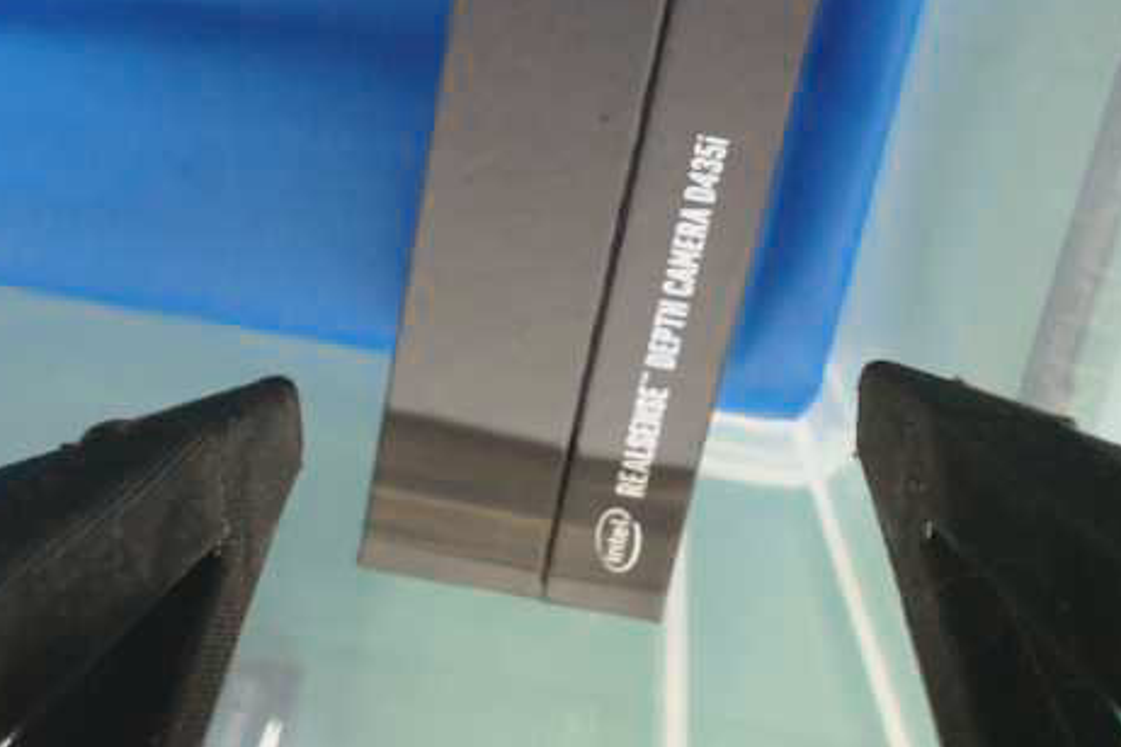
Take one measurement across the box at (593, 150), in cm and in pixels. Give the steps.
Physical size: about 5.1 cm
Endpoints: (435, 121), (772, 184)
Apparent size = sqrt((772 - 435)^2 + (184 - 121)^2) = 343 px
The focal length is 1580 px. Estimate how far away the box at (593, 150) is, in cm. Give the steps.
Depth = focal length * physical size / apparent size = 1580 * 5.1 / 343 = 23.5 cm
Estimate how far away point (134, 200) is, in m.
0.33
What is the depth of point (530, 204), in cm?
23.9
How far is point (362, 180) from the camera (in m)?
0.33
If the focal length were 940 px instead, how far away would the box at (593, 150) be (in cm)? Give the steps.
Depth = focal length * physical size / apparent size = 940 * 5.1 / 343 = 14.0 cm
